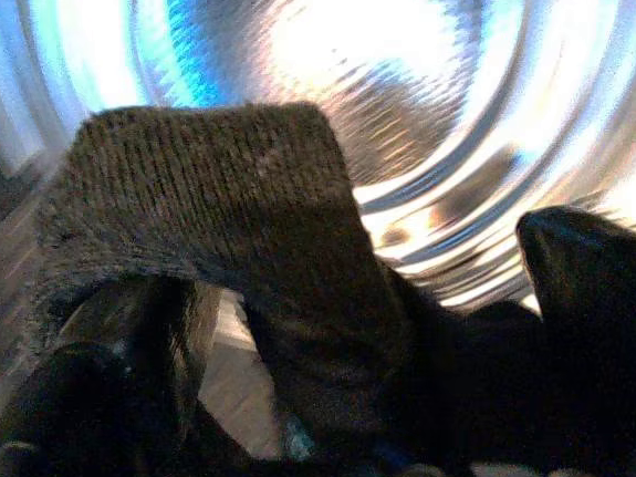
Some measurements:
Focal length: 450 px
How far back from the lens is pixel column 479, row 152? Round it.
around 41 centimeters

How far does pixel column 20, row 288 sit from pixel column 92, row 217? Round it.
around 34 centimeters

Work out how far pixel column 20, row 288 is from the camera's viewpoint. Round it.
around 34 centimeters

Would you say pixel column 519, row 54 lies more than 27 centimeters from where the camera is? Reply YES or NO.
YES

I'd like the distance from the camera to pixel column 559, row 131. Round it.
around 38 centimeters

Out of pixel column 285, row 317 and pixel column 362, row 38, which is closer in?
pixel column 285, row 317

Depth to pixel column 92, row 217, please. Round it.
around 6 centimeters

Now find how far pixel column 479, row 152 is from pixel column 285, row 317. Round it.
around 39 centimeters

